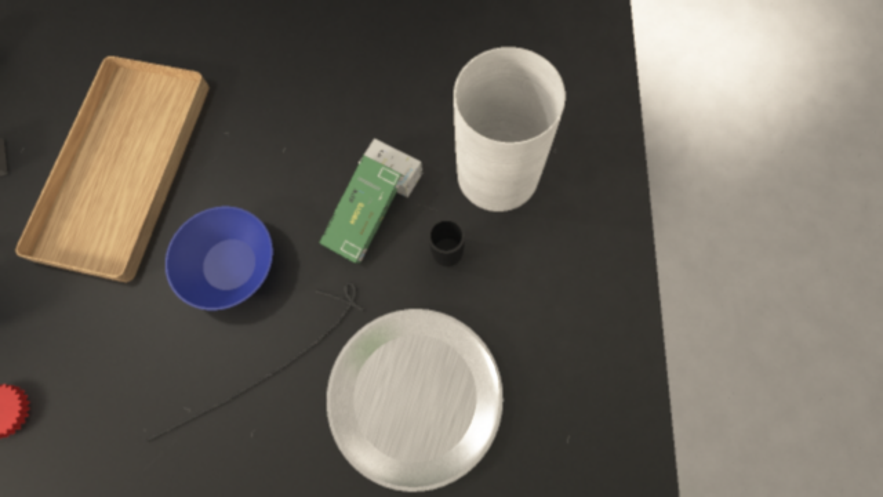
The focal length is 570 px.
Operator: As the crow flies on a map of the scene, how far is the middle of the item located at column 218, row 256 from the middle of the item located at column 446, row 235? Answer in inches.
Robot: 10 in.
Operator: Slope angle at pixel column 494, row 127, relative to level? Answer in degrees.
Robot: 89°.
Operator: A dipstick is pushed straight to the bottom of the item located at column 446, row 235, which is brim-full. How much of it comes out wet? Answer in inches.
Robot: 2 in.
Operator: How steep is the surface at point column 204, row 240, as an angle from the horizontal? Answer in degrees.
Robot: 44°.
